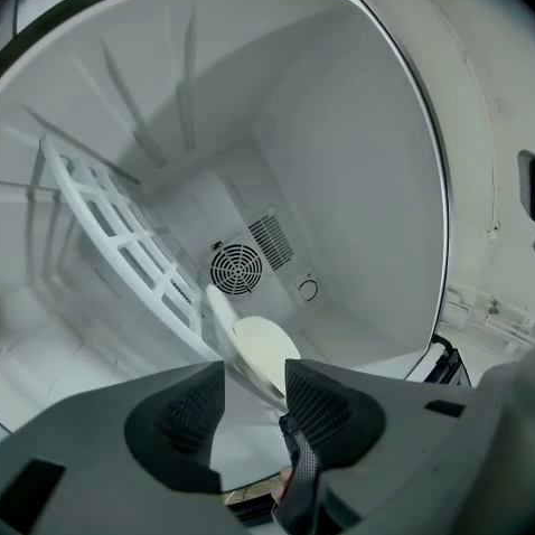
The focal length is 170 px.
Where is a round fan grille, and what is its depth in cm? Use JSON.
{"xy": [236, 269], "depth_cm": 24.4}
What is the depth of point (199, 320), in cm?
10.7
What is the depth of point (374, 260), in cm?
17.6
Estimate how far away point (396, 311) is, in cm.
18.3
